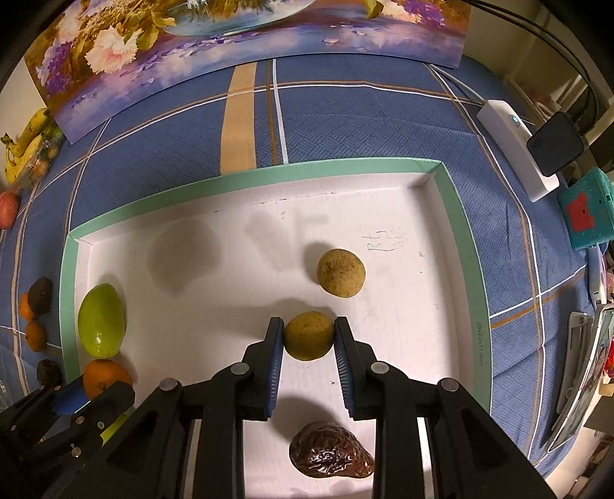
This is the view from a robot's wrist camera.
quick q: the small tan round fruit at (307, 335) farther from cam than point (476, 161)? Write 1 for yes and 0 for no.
0
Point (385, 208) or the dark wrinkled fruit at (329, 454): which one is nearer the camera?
the dark wrinkled fruit at (329, 454)
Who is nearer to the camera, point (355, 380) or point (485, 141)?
point (355, 380)
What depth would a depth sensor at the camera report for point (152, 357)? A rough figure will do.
128 millimeters
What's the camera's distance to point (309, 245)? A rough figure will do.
141 millimeters
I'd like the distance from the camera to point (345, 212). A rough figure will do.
146 millimeters
